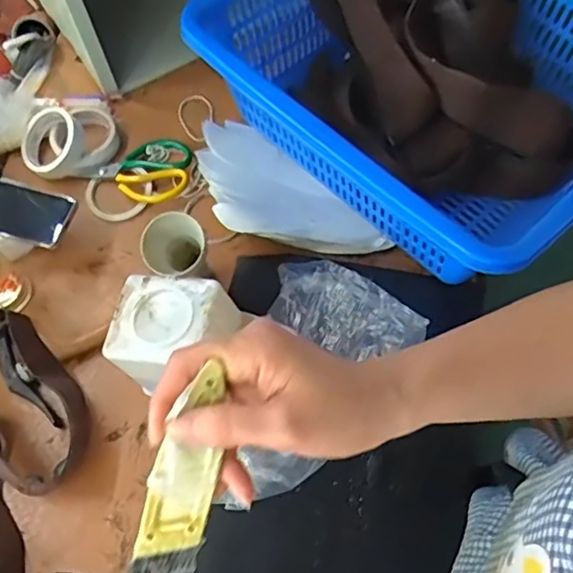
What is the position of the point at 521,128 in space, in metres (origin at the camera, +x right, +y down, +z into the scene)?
(0.262, -0.173, 0.670)

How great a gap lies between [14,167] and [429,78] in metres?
0.583

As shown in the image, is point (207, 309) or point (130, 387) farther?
point (130, 387)

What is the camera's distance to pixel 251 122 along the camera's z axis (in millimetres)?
818

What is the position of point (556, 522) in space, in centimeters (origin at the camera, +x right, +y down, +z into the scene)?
(12.5, 11.0, 26.1)

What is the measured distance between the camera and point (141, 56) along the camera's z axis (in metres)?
1.378

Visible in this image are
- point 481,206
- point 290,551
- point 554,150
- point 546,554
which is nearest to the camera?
point 546,554

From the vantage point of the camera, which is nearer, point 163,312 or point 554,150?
point 163,312

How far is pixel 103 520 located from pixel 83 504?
30mm

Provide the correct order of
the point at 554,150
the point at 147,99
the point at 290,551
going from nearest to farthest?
the point at 290,551, the point at 554,150, the point at 147,99

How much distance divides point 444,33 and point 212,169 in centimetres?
33.9

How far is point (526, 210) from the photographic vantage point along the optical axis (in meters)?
0.768

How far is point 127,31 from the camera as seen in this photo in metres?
1.317

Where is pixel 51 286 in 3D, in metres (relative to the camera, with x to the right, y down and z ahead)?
(-0.313, 0.002, 0.773)

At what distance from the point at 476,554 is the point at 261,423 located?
0.277m

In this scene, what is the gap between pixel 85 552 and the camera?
0.620 metres

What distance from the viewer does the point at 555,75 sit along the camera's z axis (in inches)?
29.99

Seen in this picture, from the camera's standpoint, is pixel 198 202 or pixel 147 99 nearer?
pixel 198 202

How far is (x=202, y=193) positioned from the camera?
820 mm

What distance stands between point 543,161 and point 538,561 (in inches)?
21.43

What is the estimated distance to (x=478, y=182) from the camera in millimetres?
750

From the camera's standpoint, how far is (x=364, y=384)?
0.300 m

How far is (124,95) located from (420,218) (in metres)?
0.544
